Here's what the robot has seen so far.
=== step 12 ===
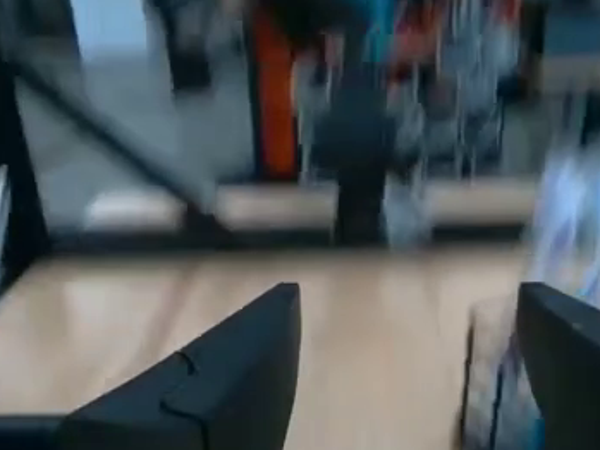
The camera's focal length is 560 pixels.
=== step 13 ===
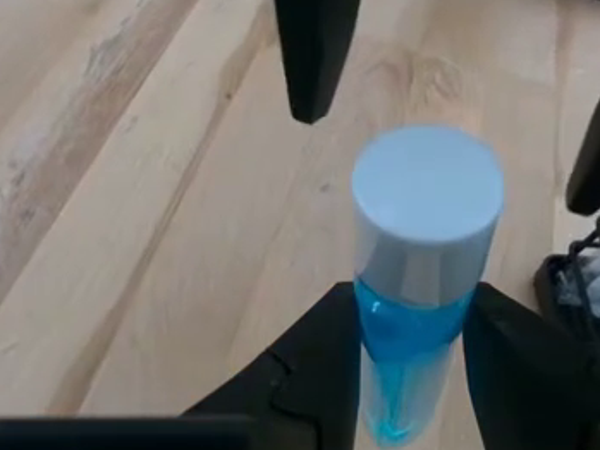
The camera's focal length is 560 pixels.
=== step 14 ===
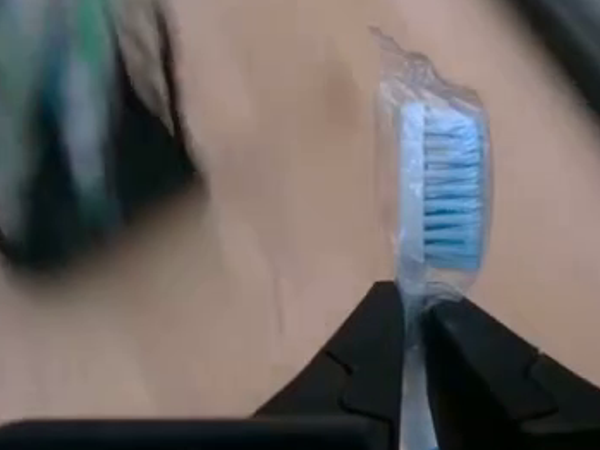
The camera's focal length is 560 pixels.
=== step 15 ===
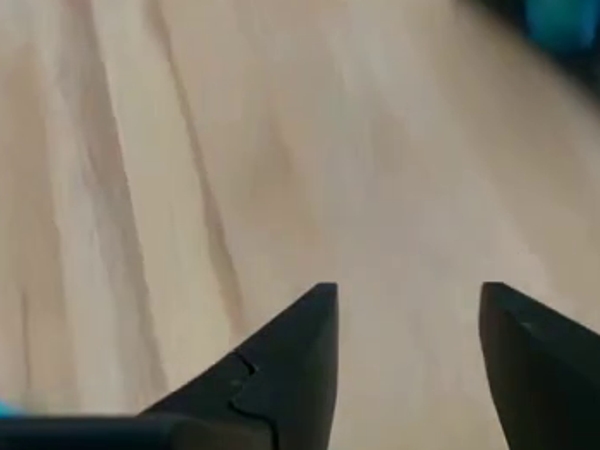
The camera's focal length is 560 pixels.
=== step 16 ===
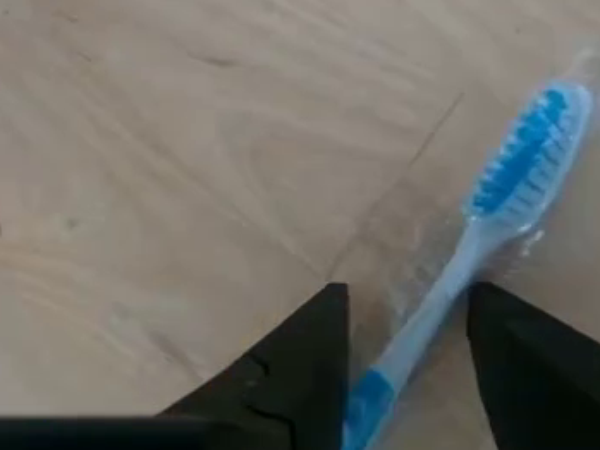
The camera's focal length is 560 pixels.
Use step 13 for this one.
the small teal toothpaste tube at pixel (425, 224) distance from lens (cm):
7.2
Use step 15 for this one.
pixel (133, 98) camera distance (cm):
35.9
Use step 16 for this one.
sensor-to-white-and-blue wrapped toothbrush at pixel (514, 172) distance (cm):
9.7
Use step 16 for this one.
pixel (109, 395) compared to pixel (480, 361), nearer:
pixel (480, 361)
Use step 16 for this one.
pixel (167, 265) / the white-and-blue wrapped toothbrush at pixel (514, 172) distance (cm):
7.4
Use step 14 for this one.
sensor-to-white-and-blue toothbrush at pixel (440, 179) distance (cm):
9.0
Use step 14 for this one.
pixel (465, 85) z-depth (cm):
27.9
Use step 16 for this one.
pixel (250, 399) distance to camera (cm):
6.2
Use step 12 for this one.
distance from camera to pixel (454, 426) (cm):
37.9
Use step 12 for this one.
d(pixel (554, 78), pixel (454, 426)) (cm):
193.9
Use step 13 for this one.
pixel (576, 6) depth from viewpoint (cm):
39.6
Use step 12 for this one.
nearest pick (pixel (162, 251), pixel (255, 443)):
pixel (255, 443)
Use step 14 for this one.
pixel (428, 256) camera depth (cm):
9.2
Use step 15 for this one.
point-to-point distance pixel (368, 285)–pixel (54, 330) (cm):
17.0
